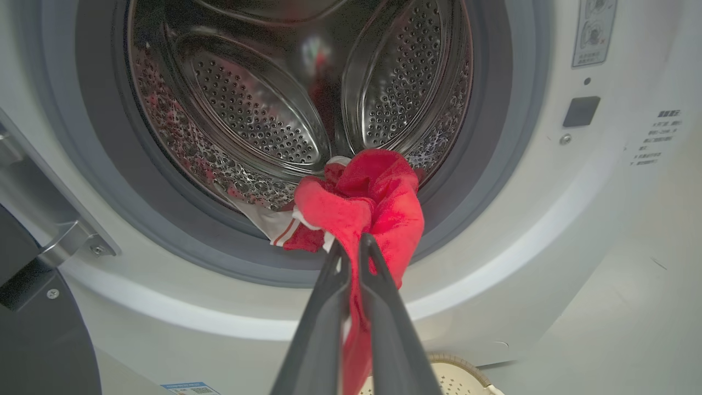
What's the depth of point (202, 245) in this frame? Round it. Answer in a sentence. Answer: The camera is 24 cm from point (202, 245).
Estimate how far from the lens point (125, 304) is. Round it. Answer in a sentence. Answer: Its depth is about 25 cm.
At what distance from the camera does point (200, 261) appear? Round it. Tell me briefly. Answer: Estimated at 24 cm.
Say the depth of point (595, 37). Round it. Tell me briefly. Answer: About 14 cm.
depth of point (601, 188)
Round it. Answer in a sentence. Answer: It's roughly 21 cm from the lens.
Estimate the distance from the camera to point (435, 312). Round it. Answer in a sentence. Answer: It's roughly 31 cm from the lens.
Report the point-to-point distance between point (125, 304) and point (435, 312). Round it. Answer in a sentence. Answer: I get 33 cm.
From this vantage point, how far off is point (192, 247)? Round it. Tell me briefly. Answer: 24 cm from the camera.
